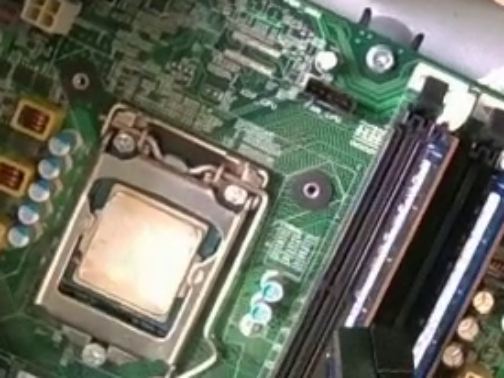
[request] Suppose two grippers wait at opposite side edges of the image. Which one, left or right, has the shorter reach to the motherboard at (101, 184)?
A: left B: right
[reply] A
[request] Could the gripper sweep through the whole left half of the photo and hit the CPU socket?
A: no B: yes
[reply] B
[request] Suppose a robot must pull the CPU socket, not push it, so it lines up with the image centre. Which side of the CPU socket should the gripper hold, right or left?
A: right B: left
[reply] A
